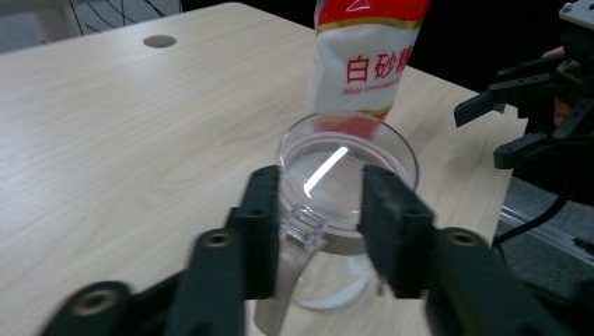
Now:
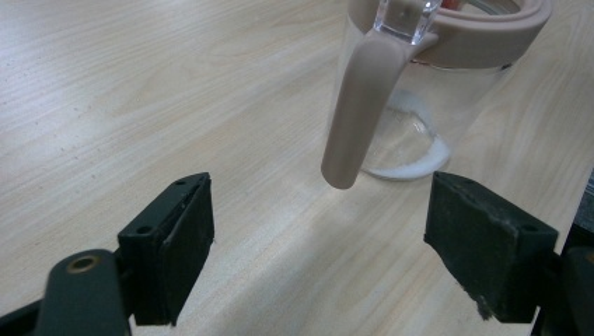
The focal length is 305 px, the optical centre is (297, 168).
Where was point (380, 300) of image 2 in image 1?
out of view
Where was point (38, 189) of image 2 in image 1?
out of view
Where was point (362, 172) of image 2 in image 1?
[294, 303]
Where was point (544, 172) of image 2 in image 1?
hidden
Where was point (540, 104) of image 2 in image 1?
[445, 212]
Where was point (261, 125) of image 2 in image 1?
hidden
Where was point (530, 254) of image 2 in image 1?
on the gripper
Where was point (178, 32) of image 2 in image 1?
[133, 158]
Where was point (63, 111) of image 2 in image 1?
[17, 261]
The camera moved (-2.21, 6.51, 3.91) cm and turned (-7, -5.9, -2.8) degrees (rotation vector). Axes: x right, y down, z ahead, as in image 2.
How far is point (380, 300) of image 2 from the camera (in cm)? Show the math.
In image 1: out of view, so can't triangulate
Depth ≈ 13.7 cm
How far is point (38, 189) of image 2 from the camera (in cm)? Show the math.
In image 1: out of view, so can't triangulate
Depth ≈ 15.8 cm
